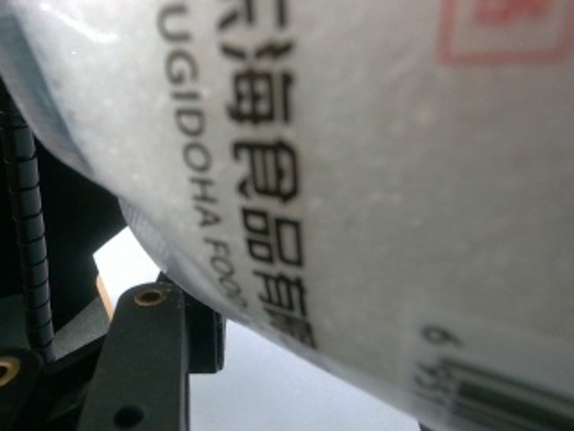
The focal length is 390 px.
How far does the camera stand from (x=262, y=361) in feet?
0.797

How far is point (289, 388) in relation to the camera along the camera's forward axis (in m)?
0.226

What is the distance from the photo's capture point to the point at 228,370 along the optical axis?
0.811 feet

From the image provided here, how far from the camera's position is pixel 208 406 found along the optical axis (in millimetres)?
237

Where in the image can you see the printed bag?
(373,180)

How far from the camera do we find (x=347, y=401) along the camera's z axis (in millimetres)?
209
